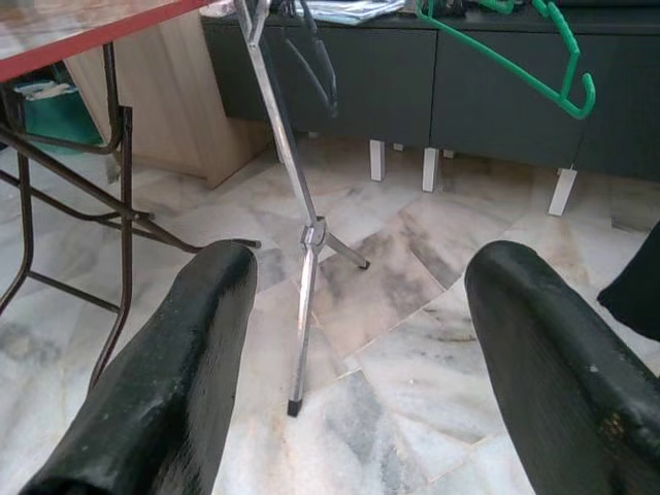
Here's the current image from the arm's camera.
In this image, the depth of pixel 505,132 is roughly 41.2in.
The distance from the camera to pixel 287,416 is 33.2in.
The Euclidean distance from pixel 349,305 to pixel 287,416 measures 12.3in.
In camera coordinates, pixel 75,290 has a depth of 36.7in.
